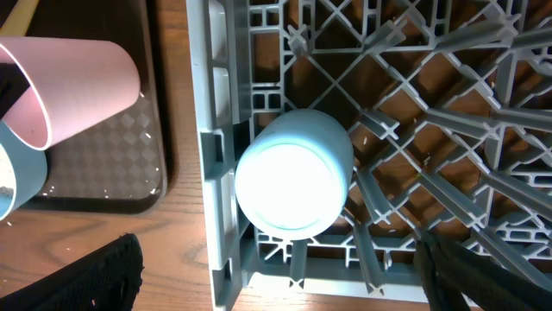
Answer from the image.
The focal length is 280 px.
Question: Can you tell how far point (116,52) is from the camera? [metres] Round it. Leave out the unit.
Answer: 0.24

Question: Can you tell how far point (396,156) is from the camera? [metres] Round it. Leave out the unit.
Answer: 0.25

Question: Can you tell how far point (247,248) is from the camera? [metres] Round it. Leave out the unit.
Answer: 0.25

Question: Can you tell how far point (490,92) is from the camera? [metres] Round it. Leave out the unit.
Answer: 0.21

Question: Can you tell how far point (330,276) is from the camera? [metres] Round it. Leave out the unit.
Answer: 0.26

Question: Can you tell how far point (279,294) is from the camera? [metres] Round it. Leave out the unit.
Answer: 0.31

